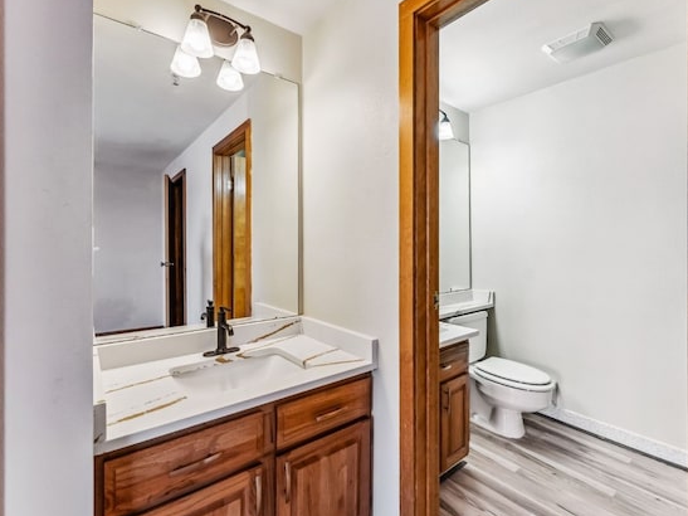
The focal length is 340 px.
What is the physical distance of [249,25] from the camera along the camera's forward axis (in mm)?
1600

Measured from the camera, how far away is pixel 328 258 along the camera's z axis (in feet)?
5.33

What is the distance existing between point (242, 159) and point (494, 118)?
2085mm

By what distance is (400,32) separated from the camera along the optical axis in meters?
1.25

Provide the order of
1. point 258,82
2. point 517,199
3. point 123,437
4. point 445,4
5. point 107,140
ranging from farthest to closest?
point 517,199
point 258,82
point 107,140
point 445,4
point 123,437

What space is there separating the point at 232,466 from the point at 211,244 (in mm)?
989

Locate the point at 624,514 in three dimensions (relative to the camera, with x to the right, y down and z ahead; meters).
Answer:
(1.32, 1.21, 1.60)

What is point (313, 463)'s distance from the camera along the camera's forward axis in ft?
3.97

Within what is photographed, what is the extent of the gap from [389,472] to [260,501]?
0.51m

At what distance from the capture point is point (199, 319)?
158 centimetres

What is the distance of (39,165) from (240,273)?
115cm

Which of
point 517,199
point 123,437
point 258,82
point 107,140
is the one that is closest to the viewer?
point 123,437

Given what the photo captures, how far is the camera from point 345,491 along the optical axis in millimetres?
1305

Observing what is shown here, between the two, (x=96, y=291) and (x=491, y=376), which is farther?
(x=491, y=376)

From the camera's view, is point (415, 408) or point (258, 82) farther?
point (258, 82)

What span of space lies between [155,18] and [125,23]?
0.12m

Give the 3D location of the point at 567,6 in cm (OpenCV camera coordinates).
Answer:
(105, -118, 157)

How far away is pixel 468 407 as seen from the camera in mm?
1889

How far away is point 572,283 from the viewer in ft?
7.65

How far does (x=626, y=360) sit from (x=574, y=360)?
293 mm

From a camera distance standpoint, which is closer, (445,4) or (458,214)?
(445,4)

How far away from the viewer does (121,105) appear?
1.39m

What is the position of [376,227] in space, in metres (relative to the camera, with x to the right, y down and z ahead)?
(0.13, -0.13, 1.36)
